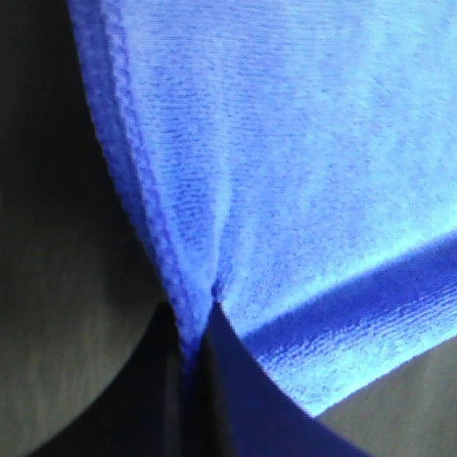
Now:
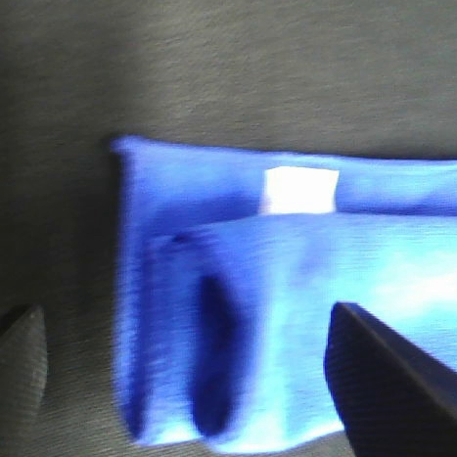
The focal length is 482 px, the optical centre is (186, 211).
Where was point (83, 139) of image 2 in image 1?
out of view
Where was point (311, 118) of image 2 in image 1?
out of view
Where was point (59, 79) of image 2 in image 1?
out of view
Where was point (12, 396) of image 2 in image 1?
on the gripper
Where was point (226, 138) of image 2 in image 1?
out of view
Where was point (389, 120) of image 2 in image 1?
out of view
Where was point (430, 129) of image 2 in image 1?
out of view
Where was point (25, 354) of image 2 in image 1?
on the gripper
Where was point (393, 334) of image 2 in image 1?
on the gripper
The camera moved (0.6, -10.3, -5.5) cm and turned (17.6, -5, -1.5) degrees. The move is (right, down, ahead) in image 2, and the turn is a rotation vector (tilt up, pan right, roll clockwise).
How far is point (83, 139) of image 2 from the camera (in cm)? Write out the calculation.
Same point in image 1: out of view, so can't triangulate
Depth by eye ~ 15.2 cm
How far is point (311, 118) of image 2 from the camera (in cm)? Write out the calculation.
Same point in image 1: out of view, so can't triangulate
Depth by eye ~ 18.3 cm
